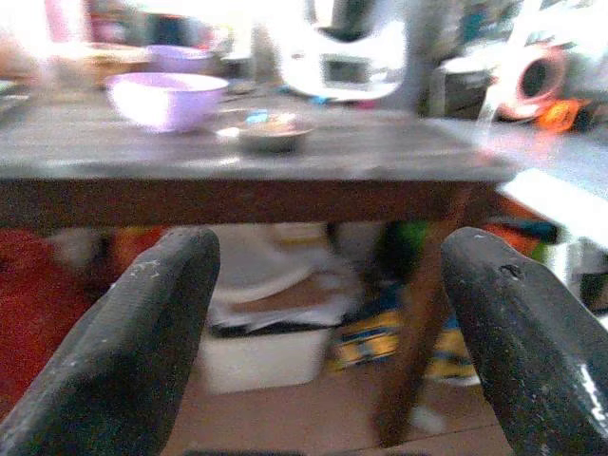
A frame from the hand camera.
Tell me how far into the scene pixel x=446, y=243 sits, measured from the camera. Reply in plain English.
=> Along the camera's viewing axis, pixel x=446, y=243 is 10.1 cm out.
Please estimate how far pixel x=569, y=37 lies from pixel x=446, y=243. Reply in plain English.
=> The distance separating pixel x=569, y=37 and pixel x=446, y=243 is roughly 106.0 cm.
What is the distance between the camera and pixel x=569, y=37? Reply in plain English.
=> From where the picture was taken, pixel x=569, y=37 is about 87.5 cm away.
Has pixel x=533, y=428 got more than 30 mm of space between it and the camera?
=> Yes
